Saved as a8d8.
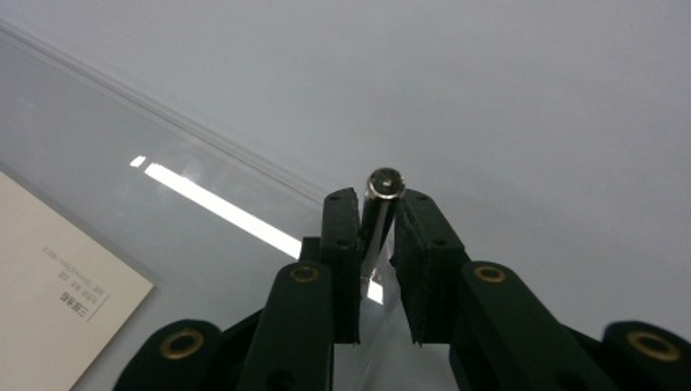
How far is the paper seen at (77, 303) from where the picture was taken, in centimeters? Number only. 11.3
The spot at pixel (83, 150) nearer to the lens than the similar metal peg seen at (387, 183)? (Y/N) N.
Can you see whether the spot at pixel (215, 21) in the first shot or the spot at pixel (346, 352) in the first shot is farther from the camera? spot at pixel (215, 21) in the first shot
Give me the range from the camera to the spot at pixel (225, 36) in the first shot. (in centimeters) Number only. 16.0
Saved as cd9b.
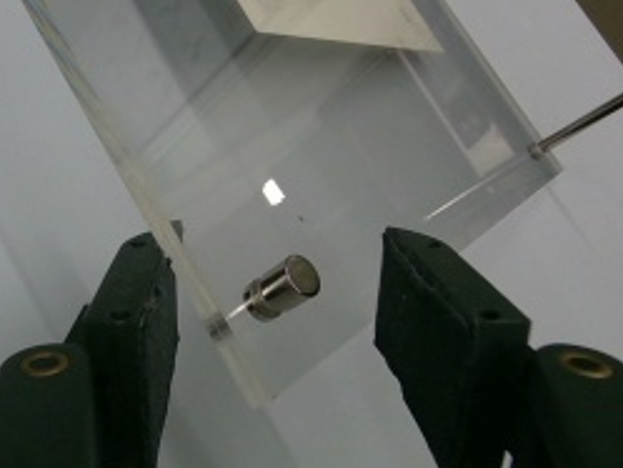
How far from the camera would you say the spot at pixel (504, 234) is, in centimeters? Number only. 23.4
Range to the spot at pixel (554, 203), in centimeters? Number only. 26.9
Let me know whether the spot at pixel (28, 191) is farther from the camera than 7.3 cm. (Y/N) Y.
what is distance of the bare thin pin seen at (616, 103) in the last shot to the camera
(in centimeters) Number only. 25.6
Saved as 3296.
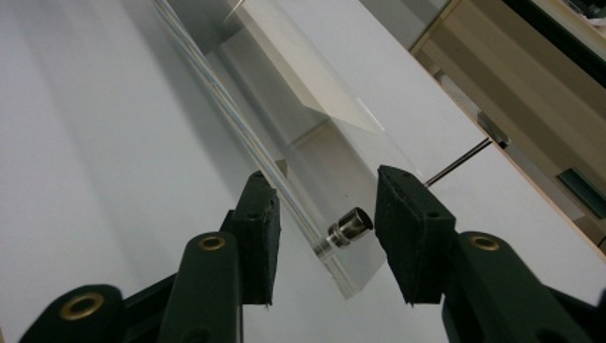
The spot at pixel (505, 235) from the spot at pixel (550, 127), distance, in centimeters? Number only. 118.2
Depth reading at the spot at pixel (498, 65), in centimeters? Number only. 124.3
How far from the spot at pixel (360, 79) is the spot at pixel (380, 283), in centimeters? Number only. 23.6
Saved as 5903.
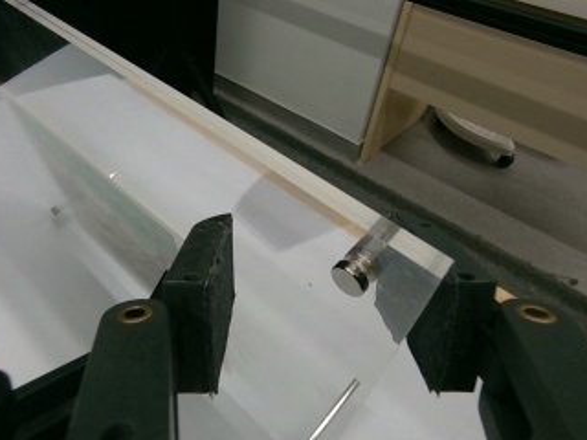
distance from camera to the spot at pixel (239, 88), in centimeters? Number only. 177.8
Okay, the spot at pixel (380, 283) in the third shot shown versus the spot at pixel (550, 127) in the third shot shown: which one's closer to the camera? spot at pixel (380, 283) in the third shot shown
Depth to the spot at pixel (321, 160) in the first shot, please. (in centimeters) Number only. 13.4
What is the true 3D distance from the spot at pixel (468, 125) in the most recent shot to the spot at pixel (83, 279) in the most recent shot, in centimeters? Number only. 167.8
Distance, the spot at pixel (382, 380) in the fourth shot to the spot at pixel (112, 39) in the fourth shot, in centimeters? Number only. 127.5
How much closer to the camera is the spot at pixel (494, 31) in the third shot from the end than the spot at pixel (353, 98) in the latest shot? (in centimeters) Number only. 115.2
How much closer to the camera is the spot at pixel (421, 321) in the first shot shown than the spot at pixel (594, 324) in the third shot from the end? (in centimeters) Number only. 16.5
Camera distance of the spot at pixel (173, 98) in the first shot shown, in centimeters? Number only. 14.6
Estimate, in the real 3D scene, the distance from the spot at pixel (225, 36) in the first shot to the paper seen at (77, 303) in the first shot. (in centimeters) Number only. 12.1
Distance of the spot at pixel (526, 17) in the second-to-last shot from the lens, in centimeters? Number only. 87.7
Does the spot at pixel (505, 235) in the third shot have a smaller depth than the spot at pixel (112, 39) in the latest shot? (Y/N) Y.
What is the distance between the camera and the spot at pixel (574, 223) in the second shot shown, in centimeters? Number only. 27.0
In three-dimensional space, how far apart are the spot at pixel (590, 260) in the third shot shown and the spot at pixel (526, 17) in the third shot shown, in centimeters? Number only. 81.1
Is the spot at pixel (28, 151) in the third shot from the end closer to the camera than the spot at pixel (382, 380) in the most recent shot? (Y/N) Y.
